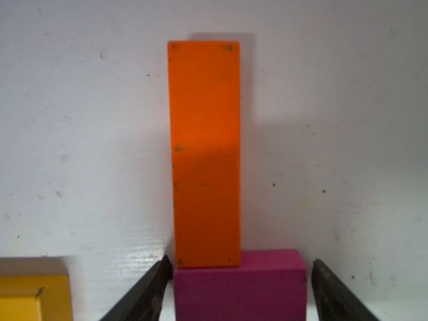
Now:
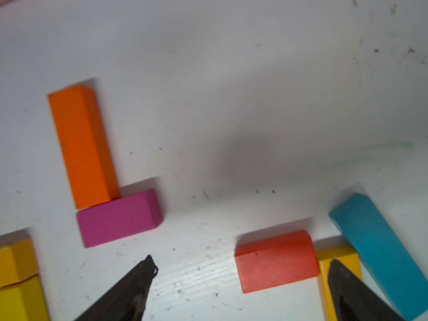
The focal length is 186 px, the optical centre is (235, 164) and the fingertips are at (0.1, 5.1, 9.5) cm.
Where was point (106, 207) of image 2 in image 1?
[229, 277]
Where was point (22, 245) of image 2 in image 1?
[56, 297]
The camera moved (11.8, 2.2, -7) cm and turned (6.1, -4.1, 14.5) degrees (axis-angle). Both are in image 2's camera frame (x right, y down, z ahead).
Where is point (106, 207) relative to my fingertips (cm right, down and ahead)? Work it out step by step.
In image 1: (229, 277)
Lens distortion: small
Corrected for the turn = (229, 277) rotated by (-6.1, 4.1, -14.5) degrees = (276, 303)
Shift in x = 276 - 106 = 170 px
Pixels from centre = 276 - 235 = 41 px
Depth = (focal length * move right - pixels from centre * move ahead) / shift = (186 * 11.8 - 41 * (-7)) / 170 = (2194.8 - (-287)) / 170 = 2481.8 / 170 = 14.6 cm
Right of the camera ≈ -10.1 cm
Down from the camera ≈ 3.2 cm
Offset = (right, down, depth) - fingertips = (-10.1, 3.2, 14.6) - (0.1, 5.1, 9.5) = (-10.2, -1.9, 5.1) cm
If I closed now, would that point be between the fingertips? no
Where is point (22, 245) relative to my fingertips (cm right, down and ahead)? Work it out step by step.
In image 1: (56, 297)
Lens distortion: small
Corrected for the turn = (56, 297) rotated by (-6.1, 4.1, -14.5) degrees = (106, 362)
Shift in y = 362 - 245 = 117 px
Pixels from centre = 362 - 164 = 198 px
Depth = (focal length * move down - pixels from centre * move ahead) / shift = (186 * 2.2 - 198 * (-7)) / 117 = (409.2 - (-1386)) / 117 = 1795.2 / 117 = 15.3 cm
Right of the camera ≈ -17.6 cm
Down from the camera ≈ 6.3 cm
Offset = (right, down, depth) - fingertips = (-17.6, 6.3, 15.3) - (0.1, 5.1, 9.5) = (-17.7, 1.2, 5.8) cm
If I closed now, would that point be between the fingertips? no
